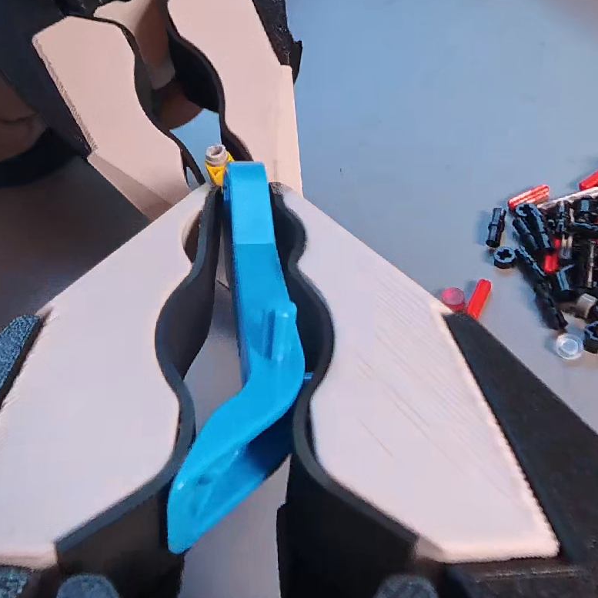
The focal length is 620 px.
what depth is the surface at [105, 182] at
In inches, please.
About 12 inches.
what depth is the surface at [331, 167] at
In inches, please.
About 11 inches.
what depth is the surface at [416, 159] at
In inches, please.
About 11 inches.
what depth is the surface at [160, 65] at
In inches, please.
About 8 inches.
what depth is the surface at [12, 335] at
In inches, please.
About 3 inches.
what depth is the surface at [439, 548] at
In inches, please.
About 3 inches.
